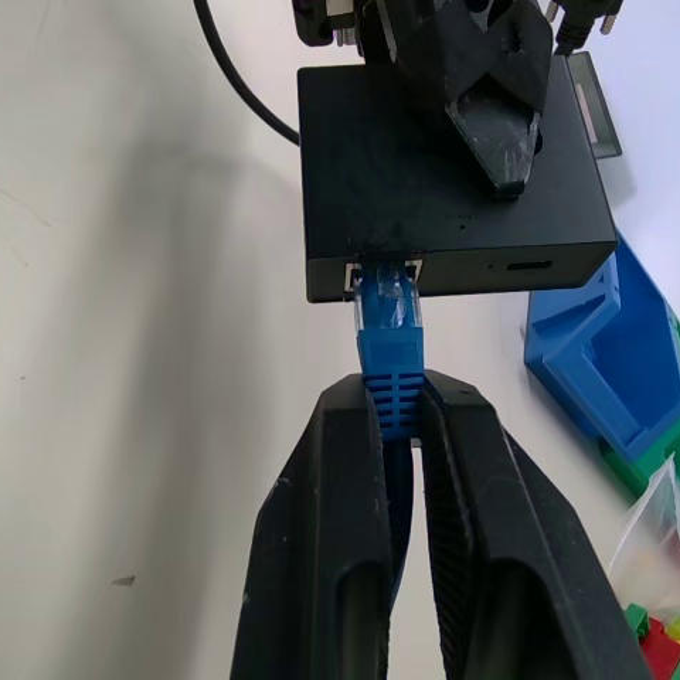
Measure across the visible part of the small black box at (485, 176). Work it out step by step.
Real size ≈ 6.0 cm
Endpoints: (303, 185), (596, 172)
Size in the image = √((596 - 303)² + (185 - 172)²) = 293 px
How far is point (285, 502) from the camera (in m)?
0.069
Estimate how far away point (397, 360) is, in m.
0.097
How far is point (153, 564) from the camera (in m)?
0.156
